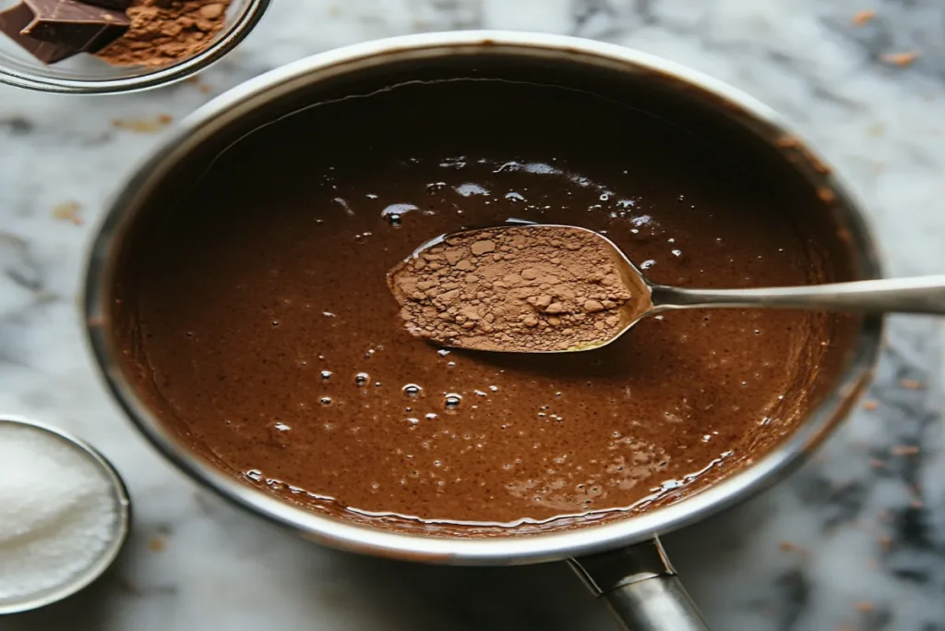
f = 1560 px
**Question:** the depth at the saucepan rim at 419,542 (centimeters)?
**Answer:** 39.3cm

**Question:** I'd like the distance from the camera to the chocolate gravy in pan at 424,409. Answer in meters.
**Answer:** 0.421m

